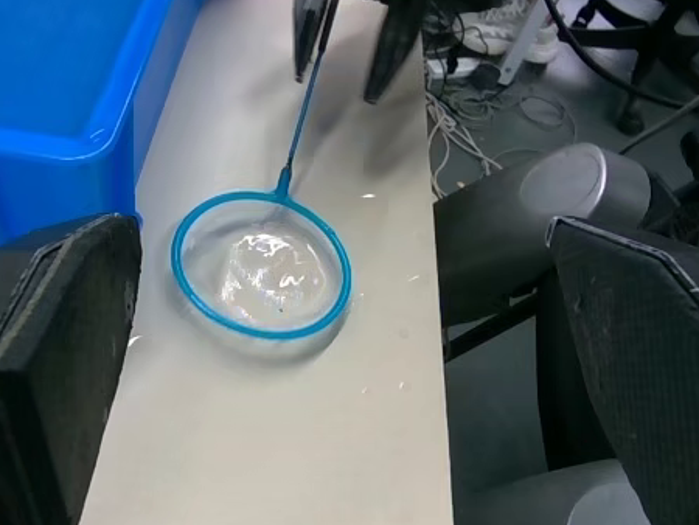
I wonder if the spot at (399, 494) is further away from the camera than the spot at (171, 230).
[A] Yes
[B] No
B

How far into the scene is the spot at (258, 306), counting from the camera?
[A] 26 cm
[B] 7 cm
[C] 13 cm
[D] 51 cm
A

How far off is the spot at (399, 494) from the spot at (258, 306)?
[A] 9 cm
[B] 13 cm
A

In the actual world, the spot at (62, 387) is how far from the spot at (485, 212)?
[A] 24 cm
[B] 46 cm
B

